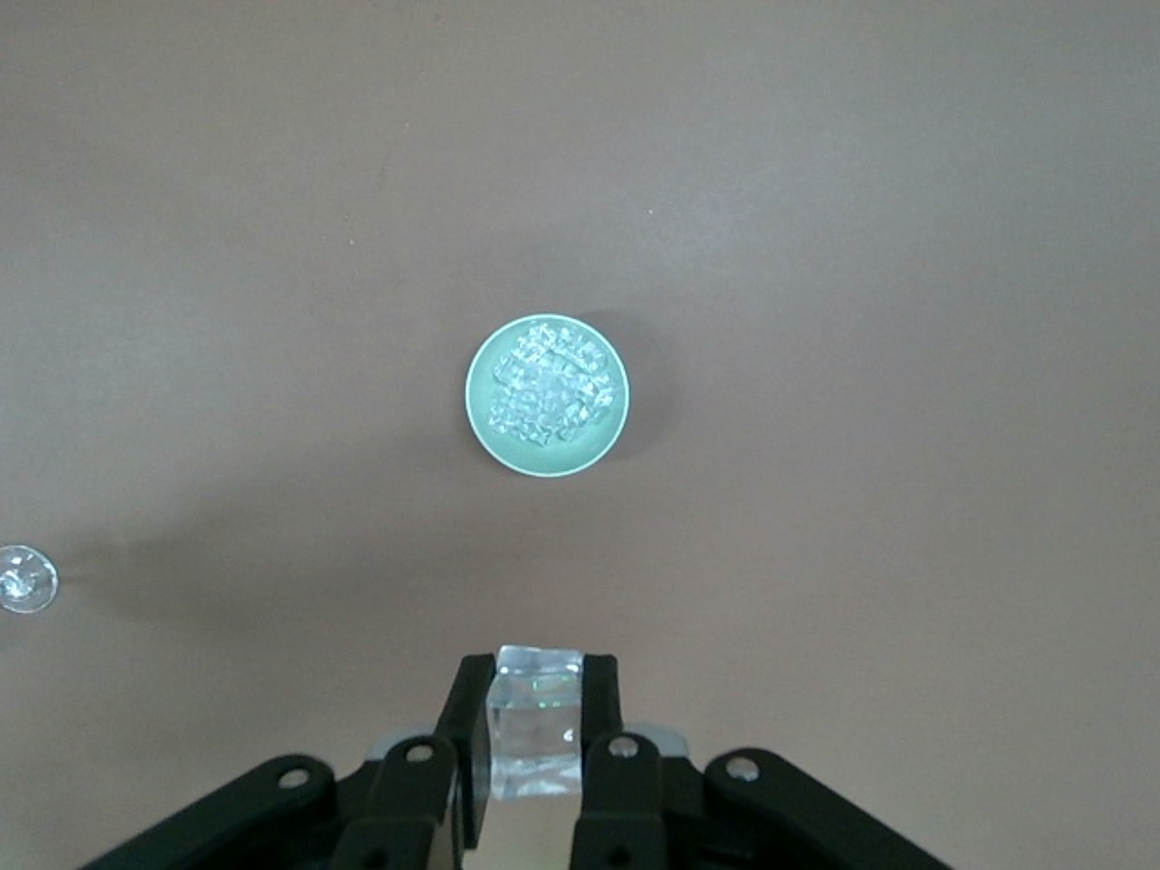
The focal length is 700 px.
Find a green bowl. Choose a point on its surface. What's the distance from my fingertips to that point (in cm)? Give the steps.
Where the fingertips would meet: pixel (538, 693), depth ≈ 16.4 cm
Green bowl: pixel (566, 457), depth ≈ 60.2 cm
Ahead = object depth - fingertip depth = 60.2 - 16.4 = 43.8 cm
Right of the fingertips ≈ -0.5 cm
Down from the fingertips ≈ -4.3 cm
Total distance = √(ahead² + right² + down²) = √(43.8² + (-0.5)² + (-4.3)²) = 44.0 cm
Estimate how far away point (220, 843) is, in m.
0.094
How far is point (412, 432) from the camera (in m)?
0.640
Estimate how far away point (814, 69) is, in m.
0.572
